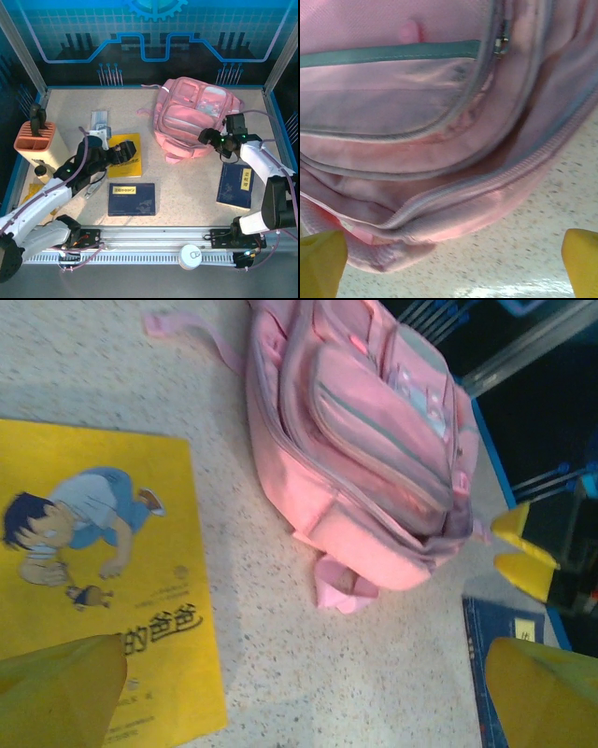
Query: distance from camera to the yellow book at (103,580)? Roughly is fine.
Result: 22cm
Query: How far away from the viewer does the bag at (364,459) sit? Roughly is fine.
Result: 35cm
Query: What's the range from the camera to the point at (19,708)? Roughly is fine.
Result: 6cm
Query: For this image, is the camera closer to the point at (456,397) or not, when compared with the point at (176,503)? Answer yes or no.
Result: no
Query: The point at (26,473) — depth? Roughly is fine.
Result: 22cm
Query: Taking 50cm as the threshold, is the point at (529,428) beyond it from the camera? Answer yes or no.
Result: yes
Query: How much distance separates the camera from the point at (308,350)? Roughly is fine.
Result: 38cm
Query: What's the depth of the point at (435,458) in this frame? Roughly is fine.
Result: 46cm
